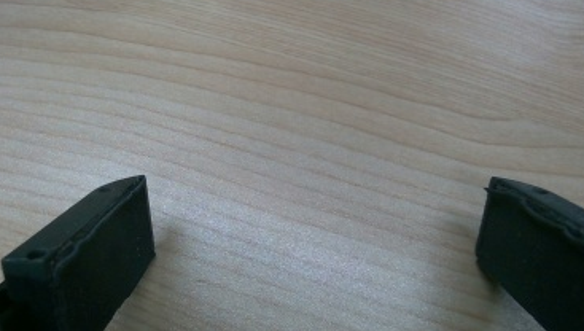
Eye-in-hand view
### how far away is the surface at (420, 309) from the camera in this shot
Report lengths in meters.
about 0.091 m

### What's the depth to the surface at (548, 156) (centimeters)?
about 11.2 cm

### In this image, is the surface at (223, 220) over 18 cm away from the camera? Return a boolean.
false

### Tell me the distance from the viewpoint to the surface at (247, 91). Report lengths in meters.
about 0.122 m

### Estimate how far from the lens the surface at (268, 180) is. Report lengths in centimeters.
about 10.7 cm

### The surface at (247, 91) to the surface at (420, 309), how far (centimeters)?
about 8.6 cm

